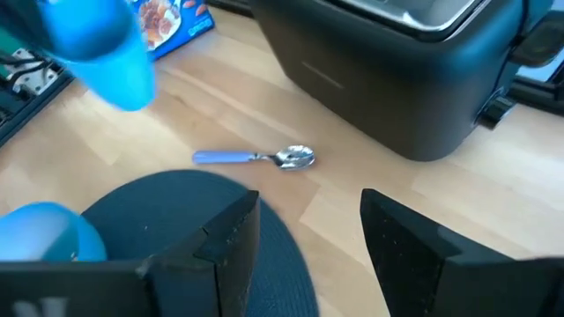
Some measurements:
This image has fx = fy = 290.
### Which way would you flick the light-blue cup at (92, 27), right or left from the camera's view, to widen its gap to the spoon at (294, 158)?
left

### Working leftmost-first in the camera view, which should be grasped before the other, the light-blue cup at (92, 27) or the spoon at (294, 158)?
the light-blue cup

